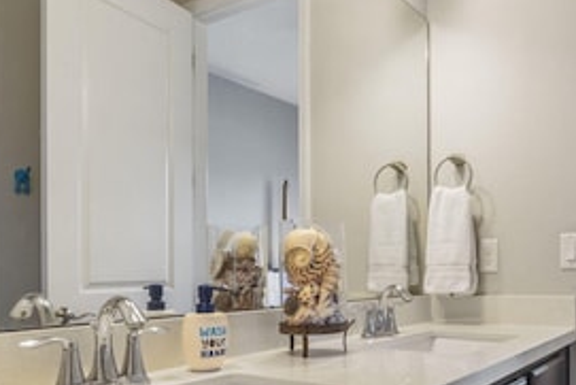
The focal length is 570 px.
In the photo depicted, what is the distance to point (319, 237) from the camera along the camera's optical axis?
1.41m

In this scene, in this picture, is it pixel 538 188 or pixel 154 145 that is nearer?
pixel 154 145

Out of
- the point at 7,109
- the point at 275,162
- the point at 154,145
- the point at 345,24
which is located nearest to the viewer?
the point at 7,109

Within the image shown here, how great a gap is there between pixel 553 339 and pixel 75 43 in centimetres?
130

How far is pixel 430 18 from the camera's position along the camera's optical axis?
2162mm

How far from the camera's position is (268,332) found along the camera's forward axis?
1.40 meters

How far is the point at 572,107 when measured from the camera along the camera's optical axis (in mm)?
1718

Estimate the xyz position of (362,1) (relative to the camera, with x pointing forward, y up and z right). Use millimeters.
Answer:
(1925, 616, 262)

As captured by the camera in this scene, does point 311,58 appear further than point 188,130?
Yes

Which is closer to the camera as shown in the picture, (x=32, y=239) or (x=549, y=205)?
(x=32, y=239)

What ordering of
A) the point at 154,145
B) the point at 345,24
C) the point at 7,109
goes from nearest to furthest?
the point at 7,109, the point at 154,145, the point at 345,24

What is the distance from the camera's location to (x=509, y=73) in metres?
1.90

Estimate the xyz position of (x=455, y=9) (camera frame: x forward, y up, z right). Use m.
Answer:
(2.08, 0.67, 0.63)

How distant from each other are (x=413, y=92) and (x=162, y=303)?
125 centimetres

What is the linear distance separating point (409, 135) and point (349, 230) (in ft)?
1.54

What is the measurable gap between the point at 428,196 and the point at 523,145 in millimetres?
398

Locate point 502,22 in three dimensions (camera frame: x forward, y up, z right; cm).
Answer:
(194, 59, 76)

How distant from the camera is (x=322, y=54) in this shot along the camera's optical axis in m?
1.77

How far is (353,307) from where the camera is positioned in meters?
1.69

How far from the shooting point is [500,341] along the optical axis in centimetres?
149

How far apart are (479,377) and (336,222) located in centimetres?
77

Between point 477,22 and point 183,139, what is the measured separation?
48.9 inches

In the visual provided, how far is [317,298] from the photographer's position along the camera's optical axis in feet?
4.39
